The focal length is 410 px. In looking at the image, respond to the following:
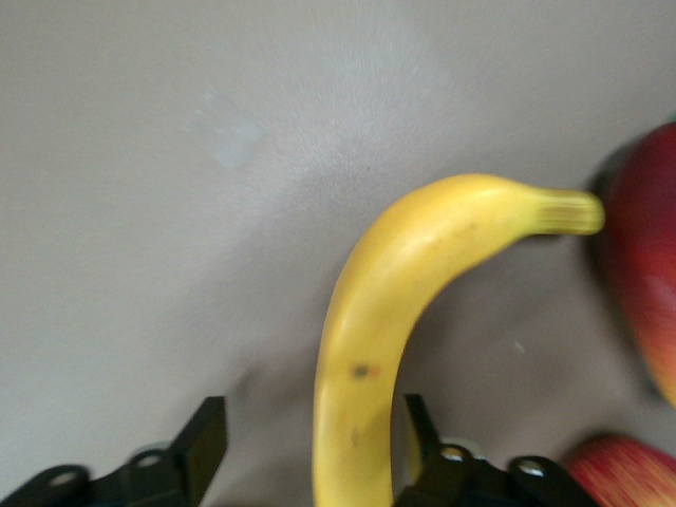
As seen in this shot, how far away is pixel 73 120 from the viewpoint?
0.177 m

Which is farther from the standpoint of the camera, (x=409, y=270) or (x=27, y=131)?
(x=27, y=131)

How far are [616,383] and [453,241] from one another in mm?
117

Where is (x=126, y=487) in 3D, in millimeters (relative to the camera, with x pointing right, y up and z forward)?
(-53, -57, 101)

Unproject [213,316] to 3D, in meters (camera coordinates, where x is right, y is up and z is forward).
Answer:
(-0.058, -0.027, 0.188)

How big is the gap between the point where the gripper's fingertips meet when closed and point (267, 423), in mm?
42

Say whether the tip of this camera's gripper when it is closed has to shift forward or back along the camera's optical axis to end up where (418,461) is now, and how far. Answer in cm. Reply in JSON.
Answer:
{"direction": "back", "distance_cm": 4.3}

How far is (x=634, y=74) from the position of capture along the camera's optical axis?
177 mm

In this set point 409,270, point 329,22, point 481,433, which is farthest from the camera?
point 481,433

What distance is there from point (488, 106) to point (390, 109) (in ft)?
0.142

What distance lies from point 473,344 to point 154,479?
141 millimetres

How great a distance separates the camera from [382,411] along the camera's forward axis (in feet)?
0.509

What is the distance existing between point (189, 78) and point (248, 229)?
0.228 ft

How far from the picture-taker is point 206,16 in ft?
0.566

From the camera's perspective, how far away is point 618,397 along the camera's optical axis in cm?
19.4

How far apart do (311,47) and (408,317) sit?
0.396ft

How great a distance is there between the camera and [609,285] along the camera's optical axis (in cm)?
18.7

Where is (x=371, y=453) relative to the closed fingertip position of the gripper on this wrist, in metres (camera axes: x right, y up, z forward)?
(0.022, -0.012, -0.009)

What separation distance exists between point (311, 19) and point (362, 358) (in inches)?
5.59

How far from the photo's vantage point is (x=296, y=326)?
189mm

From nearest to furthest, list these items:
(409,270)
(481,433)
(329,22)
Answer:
(409,270) → (329,22) → (481,433)

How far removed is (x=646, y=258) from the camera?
14.7 cm

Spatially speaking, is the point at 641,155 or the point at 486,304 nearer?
the point at 641,155

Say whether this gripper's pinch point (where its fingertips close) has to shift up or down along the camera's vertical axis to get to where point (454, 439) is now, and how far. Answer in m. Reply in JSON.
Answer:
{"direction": "down", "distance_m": 0.025}

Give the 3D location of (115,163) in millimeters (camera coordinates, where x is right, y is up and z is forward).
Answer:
(-100, 42, 179)

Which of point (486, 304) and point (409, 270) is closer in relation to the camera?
point (409, 270)

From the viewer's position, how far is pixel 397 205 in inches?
6.67
